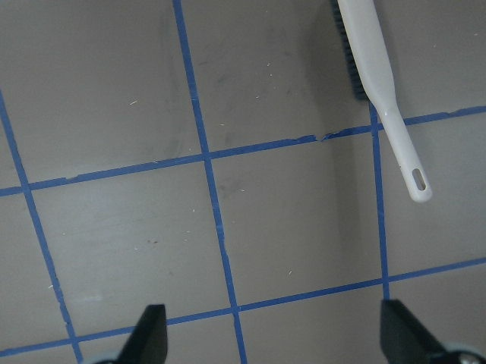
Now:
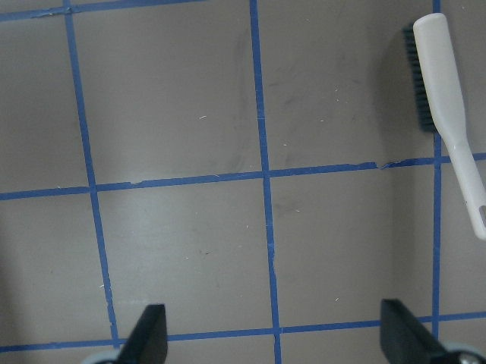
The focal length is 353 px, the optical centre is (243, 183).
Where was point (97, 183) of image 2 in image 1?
[30, 181]
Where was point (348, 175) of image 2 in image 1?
[288, 150]
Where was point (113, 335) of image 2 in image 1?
[70, 334]
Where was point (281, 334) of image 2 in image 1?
[239, 312]
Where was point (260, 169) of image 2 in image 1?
[199, 152]
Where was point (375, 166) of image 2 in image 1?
[314, 139]
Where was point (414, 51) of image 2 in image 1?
[340, 19]
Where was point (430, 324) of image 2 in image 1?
[381, 285]
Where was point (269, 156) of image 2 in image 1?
[208, 138]
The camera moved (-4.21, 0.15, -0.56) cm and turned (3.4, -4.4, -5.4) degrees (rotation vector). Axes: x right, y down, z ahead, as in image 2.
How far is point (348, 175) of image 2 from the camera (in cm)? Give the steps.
Same point in image 1: (288, 150)
Lens distortion: small
Without the rotation = (288, 150) rotated by (-3.4, 4.4, 5.4) degrees = (318, 176)
Parallax in x = 318 - 348 = -30 px
Pixels from centre = 318 - 243 = 75 px
Depth = (focal length * move right - pixels from centre * move ahead) / parallax = (353 * (-4.21) - 75 * (-0.56)) / (-30) = (-1486.13 - (-42)) / (-30) = -1444.13 / (-30) = 48.1 cm
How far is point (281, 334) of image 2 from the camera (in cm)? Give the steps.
Same point in image 1: (239, 312)
Lens distortion: small
Without the rotation = (239, 312) rotated by (-3.4, 4.4, 5.4) degrees = (253, 337)
Parallax in x = 253 - 281 = -28 px
Pixels from centre = 253 - 243 = 10 px
Depth = (focal length * move right - pixels from centre * move ahead) / parallax = (353 * (-4.21) - 10 * (-0.56)) / (-28) = (-1486.13 - (-5.6)) / (-28) = -1480.53 / (-28) = 52.9 cm
